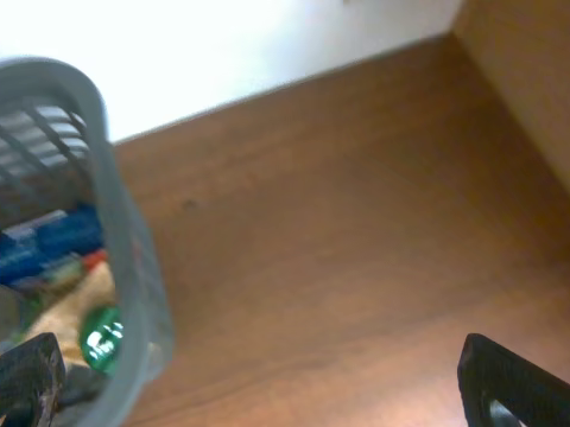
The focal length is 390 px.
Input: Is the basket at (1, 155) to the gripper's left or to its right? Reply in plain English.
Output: Easy: left.
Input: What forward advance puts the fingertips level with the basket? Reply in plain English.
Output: 30.0 centimetres more.
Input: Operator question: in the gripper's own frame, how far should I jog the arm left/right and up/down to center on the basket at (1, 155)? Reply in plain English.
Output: You'd move 26.6 centimetres to the left and 3.7 centimetres down.
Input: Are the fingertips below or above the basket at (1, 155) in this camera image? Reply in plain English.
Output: In the camera image, the fingertips are below the basket at (1, 155).
